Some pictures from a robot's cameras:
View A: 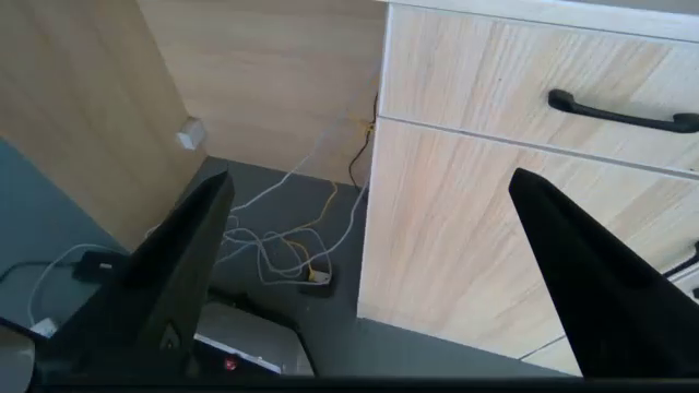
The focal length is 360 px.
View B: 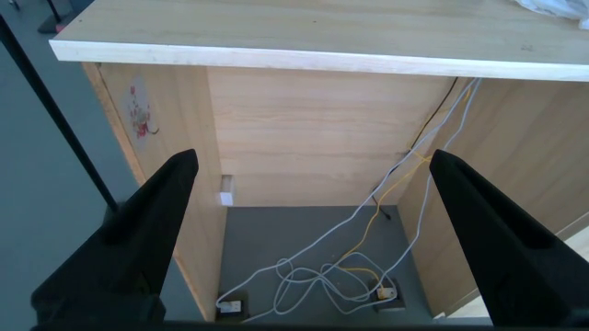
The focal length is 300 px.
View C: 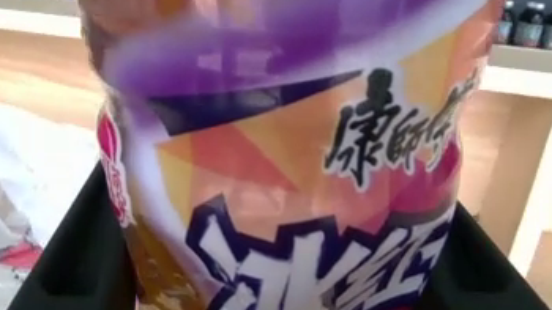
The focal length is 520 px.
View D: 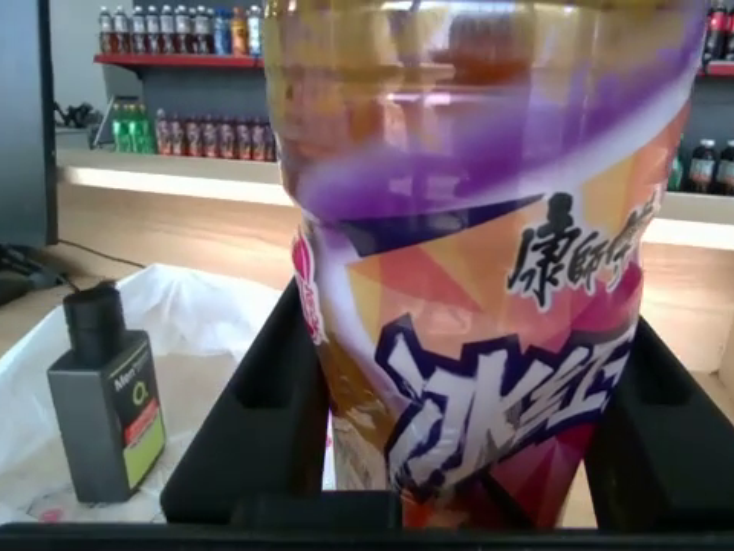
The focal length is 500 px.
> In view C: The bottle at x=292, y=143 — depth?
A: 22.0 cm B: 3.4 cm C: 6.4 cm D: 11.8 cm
C
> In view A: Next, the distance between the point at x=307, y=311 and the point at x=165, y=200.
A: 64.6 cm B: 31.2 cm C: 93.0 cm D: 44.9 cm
A
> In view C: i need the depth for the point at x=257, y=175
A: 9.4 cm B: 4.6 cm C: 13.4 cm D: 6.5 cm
D
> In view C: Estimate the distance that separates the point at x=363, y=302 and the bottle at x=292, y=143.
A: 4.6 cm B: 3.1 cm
B
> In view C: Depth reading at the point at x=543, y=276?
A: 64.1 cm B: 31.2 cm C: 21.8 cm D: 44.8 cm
D
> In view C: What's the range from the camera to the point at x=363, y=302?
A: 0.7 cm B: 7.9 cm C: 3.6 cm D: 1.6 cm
B
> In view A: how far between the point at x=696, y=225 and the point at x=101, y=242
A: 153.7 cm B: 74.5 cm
A
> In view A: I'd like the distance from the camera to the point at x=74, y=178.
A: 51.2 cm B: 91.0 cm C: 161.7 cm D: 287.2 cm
B
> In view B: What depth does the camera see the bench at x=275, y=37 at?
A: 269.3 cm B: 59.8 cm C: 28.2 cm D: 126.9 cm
C
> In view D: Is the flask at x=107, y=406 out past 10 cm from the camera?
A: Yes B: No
A
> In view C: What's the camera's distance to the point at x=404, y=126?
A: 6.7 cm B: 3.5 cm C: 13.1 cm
A
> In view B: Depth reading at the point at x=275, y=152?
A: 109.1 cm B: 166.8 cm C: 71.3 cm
A
